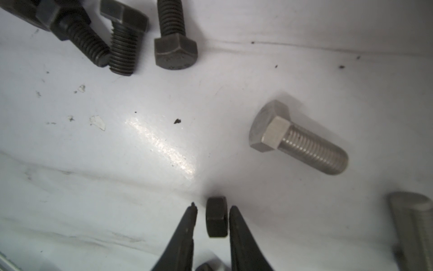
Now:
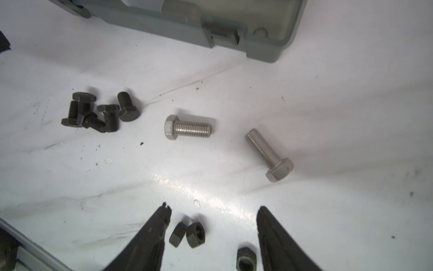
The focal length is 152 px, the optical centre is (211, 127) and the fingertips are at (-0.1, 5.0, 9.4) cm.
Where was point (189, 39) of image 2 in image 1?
out of view
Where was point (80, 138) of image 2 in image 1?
[42, 54]
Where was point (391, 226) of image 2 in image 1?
out of view
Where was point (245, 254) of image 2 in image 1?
out of view
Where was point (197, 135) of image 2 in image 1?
[316, 166]
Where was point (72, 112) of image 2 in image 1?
out of view
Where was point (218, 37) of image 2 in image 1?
out of view
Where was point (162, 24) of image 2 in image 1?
out of view
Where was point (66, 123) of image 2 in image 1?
[8, 6]
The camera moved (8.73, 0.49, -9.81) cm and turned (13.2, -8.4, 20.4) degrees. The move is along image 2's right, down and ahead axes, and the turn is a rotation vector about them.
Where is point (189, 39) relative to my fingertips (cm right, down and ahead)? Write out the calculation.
Match in image 1: out of view, so can't triangulate
Depth ~ 16.3 cm
Right of the camera ~ -2.3 cm
Down from the camera ~ -8.9 cm
Offset = (right, down, depth) - fingertips = (-2.3, -8.9, 16.3) - (-0.1, 5.0, 9.4) = (-2.2, -13.9, 6.9) cm
Between the fingers? no
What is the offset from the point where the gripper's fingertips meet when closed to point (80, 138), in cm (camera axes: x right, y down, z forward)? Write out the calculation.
Match in image 1: (42, 54)
Lens distortion: small, but non-square pixels can throw off triangulation
Depth ~ 22.6 cm
Right of the camera = (x - centre x) * depth / focal length = (80 - 211) * 22.6 / 152 = -19.5 cm
Down from the camera = (y - centre y) * depth / focal length = (138 - 127) * 22.6 / 152 = 1.6 cm
Offset = (right, down, depth) - fingertips = (-19.5, 1.6, 22.6) - (-0.1, 5.0, 9.4) = (-19.4, -3.4, 13.2) cm
Between the fingers? no
